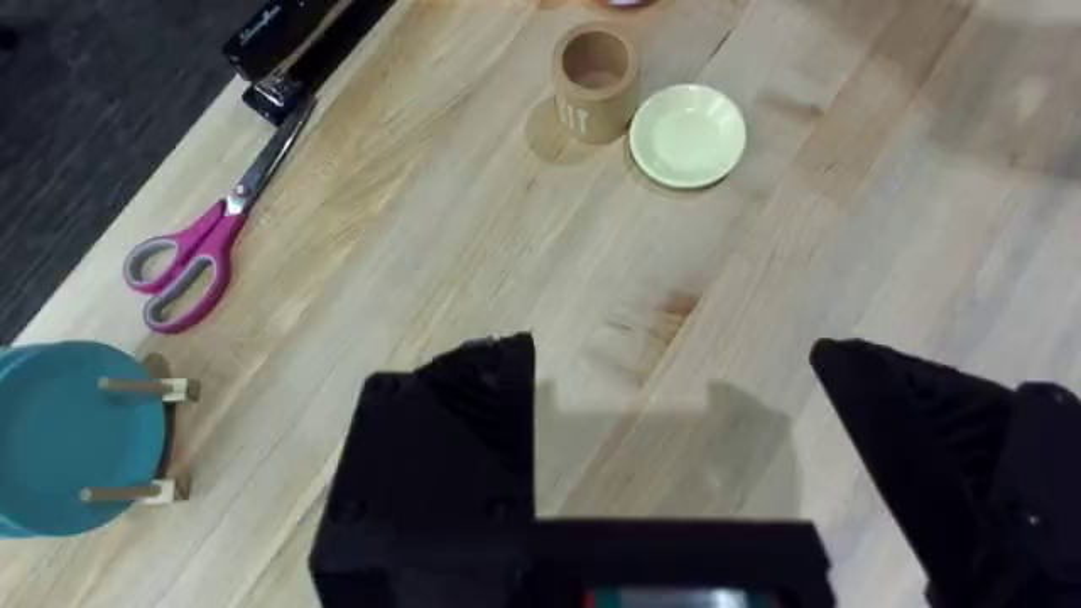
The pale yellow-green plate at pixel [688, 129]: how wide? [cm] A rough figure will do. Somewhere near 8 centimeters.
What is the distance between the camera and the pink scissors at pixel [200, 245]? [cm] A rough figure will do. 45 centimeters, roughly.
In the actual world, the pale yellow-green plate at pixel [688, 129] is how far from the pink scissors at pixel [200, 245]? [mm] Roughly 364 millimeters.
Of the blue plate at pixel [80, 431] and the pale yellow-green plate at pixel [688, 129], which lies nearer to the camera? The blue plate is in front.
